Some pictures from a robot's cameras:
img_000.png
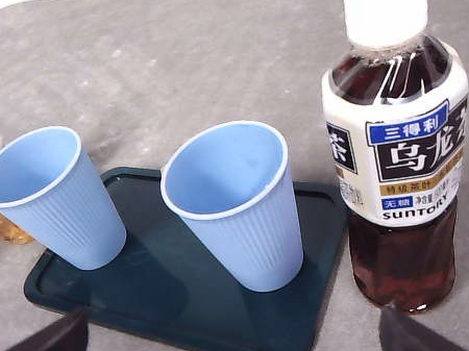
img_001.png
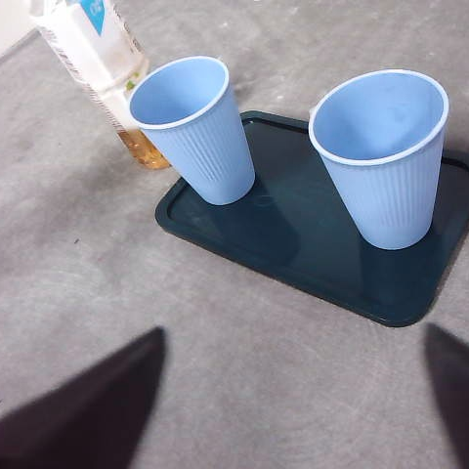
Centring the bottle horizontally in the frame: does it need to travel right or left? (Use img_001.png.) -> right
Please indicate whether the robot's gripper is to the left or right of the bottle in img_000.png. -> left
